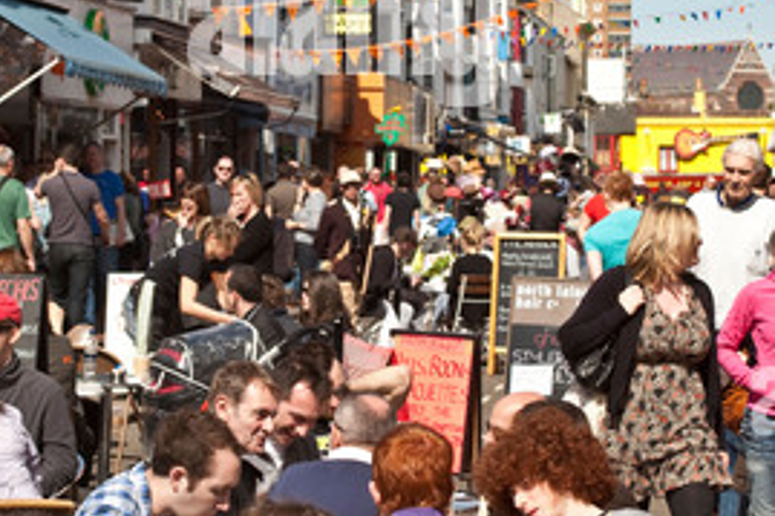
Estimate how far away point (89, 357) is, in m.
12.578
